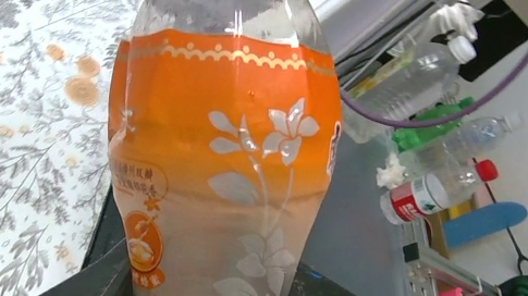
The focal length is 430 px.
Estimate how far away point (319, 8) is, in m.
0.421
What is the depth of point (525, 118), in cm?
219.3
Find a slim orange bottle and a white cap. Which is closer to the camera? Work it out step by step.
Slim orange bottle: at (223, 144), depth ≈ 8.0 cm
White cap: at (461, 46), depth ≈ 63.5 cm
Compare the depths: 8.0 < 63.5
Closer: slim orange bottle
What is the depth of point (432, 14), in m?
0.640
